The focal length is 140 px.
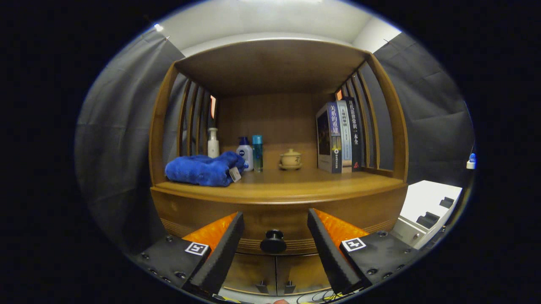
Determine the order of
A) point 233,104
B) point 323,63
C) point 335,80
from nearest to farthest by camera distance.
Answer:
point 323,63
point 335,80
point 233,104

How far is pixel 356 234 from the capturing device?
0.077 m

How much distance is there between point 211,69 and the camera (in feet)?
1.095

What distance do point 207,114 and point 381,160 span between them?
0.636 meters

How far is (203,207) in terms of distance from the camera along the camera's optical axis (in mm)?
217

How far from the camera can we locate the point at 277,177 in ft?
1.212

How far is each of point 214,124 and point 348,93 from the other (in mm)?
575

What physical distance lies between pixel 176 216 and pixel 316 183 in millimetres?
327

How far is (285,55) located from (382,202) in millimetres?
492

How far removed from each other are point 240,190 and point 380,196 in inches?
11.04

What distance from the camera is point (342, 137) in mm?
377

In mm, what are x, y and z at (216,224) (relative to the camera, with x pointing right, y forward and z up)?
(-56, 111, -75)

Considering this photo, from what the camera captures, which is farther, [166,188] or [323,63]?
[323,63]

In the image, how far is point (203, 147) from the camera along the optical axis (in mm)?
487

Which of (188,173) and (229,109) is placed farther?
(229,109)

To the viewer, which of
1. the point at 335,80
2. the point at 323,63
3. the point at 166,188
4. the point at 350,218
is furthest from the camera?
the point at 335,80

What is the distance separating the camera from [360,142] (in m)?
0.375

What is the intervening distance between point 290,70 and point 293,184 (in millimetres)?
418

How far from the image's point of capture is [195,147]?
0.435 meters

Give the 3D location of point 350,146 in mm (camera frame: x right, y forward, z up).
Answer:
(234, 377, 38)

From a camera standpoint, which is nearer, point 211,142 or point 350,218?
point 350,218

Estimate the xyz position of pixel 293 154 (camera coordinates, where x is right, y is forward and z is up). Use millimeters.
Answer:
(69, 483, 11)

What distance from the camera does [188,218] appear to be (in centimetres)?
21.8
